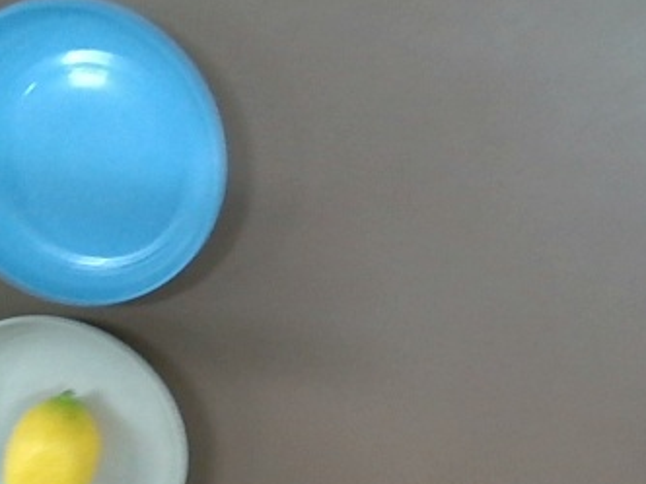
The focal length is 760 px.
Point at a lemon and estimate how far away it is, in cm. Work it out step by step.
Position in the image: (53, 448)
Opposite edges: (6, 451), (100, 451)
Size in pixels = 100 - 6 = 94 px
True size: about 6.2 cm
Depth = focal length * true size / size in pixels = 760 * 6.2 / 94 = 50.1 cm
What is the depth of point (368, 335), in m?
0.539
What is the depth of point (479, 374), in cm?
54.1
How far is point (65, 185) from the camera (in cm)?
51.5
